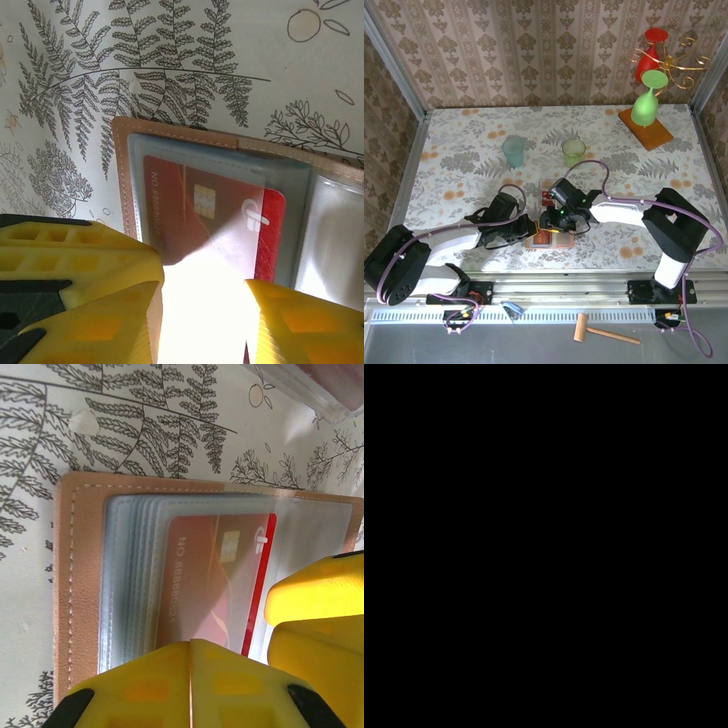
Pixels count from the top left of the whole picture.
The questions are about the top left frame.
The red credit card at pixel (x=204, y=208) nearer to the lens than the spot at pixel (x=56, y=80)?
Yes
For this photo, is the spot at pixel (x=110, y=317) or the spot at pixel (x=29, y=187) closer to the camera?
The spot at pixel (x=110, y=317)
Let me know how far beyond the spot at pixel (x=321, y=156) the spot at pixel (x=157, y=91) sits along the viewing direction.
About 3cm
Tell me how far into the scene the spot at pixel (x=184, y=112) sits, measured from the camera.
About 11cm
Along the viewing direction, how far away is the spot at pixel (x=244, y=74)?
About 9cm
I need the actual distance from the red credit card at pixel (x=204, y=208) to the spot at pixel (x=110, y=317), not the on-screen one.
About 4cm
